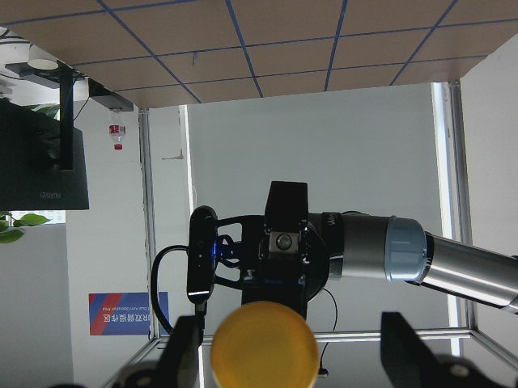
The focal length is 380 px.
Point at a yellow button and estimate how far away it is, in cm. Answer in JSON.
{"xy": [265, 347], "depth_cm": 14.7}
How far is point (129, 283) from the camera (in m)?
2.573
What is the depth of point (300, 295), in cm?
22.8
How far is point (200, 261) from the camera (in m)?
0.333
